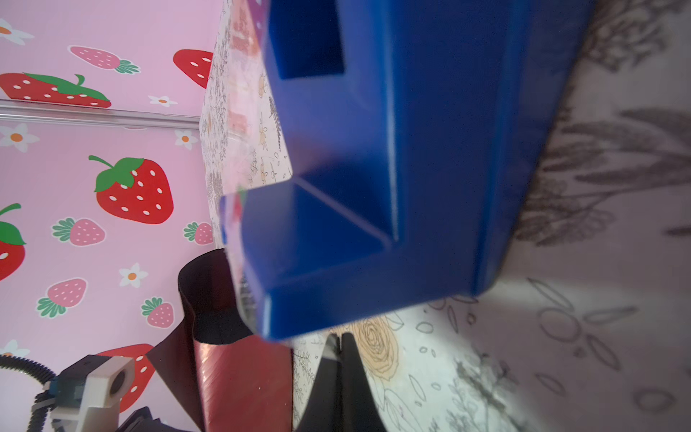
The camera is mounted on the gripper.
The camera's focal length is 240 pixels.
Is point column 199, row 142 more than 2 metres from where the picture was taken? No.
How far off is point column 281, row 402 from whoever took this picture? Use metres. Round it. I'd say 0.23 metres.
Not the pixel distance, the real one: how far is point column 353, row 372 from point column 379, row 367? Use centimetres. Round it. 6 centimetres or so.
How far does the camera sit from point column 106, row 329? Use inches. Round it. Maybe 25 inches.
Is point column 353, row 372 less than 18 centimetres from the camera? Yes.
